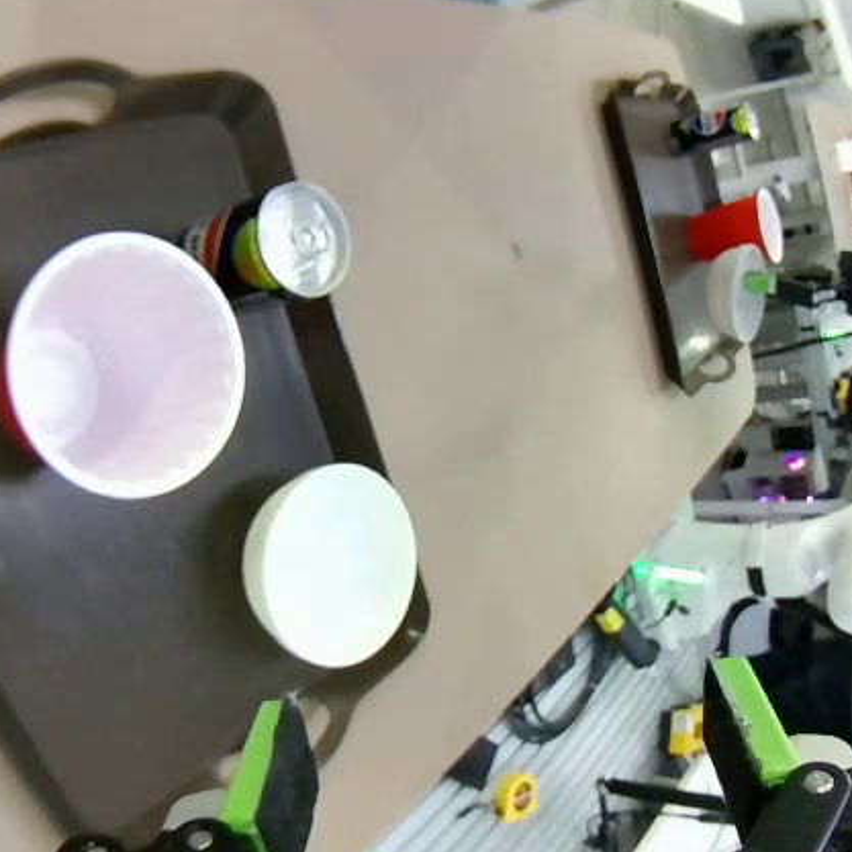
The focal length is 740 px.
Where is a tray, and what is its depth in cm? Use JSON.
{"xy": [109, 642], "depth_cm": 33.5}
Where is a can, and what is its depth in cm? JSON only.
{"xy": [712, 127], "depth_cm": 91.0}
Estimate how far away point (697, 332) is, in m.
0.957
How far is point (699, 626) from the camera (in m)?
1.117
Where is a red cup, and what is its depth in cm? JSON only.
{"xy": [744, 223], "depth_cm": 87.9}
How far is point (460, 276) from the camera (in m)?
0.578
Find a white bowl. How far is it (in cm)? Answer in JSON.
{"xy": [332, 566], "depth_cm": 39.2}
